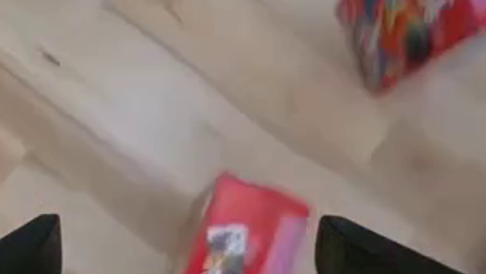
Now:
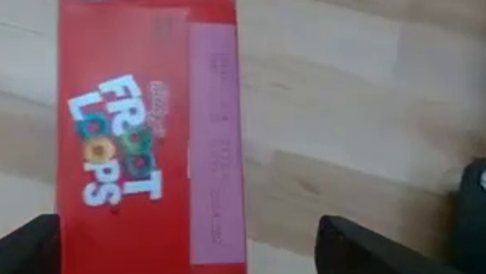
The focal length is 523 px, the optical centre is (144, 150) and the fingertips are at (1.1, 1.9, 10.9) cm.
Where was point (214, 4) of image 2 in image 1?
[299, 208]
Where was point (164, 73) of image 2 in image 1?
[261, 233]
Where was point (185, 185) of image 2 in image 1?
out of view
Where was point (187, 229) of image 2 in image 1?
out of view
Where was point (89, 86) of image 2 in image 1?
[221, 224]
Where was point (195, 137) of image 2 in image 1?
[266, 268]
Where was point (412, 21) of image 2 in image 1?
[425, 224]
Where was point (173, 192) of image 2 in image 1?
out of view
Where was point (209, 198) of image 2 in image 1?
out of view
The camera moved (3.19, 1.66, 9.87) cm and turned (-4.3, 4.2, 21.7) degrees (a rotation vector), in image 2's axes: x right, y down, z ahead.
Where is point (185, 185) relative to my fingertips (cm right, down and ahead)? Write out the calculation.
Same point in image 1: out of view, so can't triangulate
Estimated depth ≈ 11.5 cm
Right of the camera = (x - centre x) × depth / focal length = (185 - 144) × 11.5 / 523 = 0.9 cm
Down from the camera = (y - centre y) × depth / focal length = (185 - 150) × 11.5 / 523 = 0.8 cm
Offset = (right, down, depth) - fingertips = (0.9, 0.8, 11.5) - (1.1, 1.9, 10.9) = (-0.2, -1.1, 0.6) cm
If I closed now, would that point be between the fingertips? maybe
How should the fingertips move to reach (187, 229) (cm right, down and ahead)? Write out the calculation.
Same point in image 1: out of view, so can't triangulate
Estimated depth ≈ 11.4 cm
Right of the camera = (x - centre x) × depth / focal length = (187 - 144) × 11.4 / 523 = 0.9 cm
Down from the camera = (y - centre y) × depth / focal length = (229 - 150) × 11.4 / 523 = 1.7 cm
Offset = (right, down, depth) - fingertips = (0.9, 1.7, 11.4) - (1.1, 1.9, 10.9) = (-0.2, -0.2, 0.5) cm
If I closed now, would that point be between the fingertips? maybe
